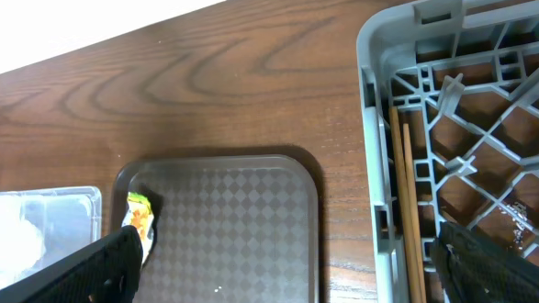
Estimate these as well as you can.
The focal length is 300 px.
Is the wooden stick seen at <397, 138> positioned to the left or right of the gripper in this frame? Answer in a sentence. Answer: Relative to the end effector, the wooden stick seen at <397, 138> falls on the right.
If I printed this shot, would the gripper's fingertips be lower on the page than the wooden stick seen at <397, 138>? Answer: Yes.
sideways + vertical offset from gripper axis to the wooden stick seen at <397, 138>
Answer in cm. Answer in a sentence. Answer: To center the wooden stick seen at <397, 138> on the tool axis, the gripper moves 10.2 cm right and 3.9 cm down.
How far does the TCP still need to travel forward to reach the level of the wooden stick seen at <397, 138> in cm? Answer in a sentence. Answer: The fingertips would come level with the wooden stick seen at <397, 138> after a forward move of 17.6 cm.
